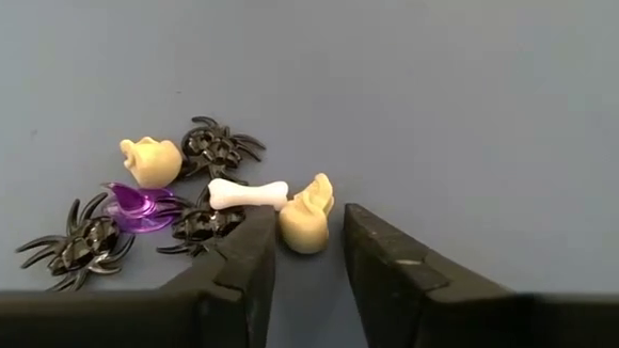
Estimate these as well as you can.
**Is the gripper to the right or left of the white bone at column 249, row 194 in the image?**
right

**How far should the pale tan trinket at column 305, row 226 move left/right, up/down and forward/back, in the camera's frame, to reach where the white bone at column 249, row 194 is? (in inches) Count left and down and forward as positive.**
+0.7, -0.3, +0.4

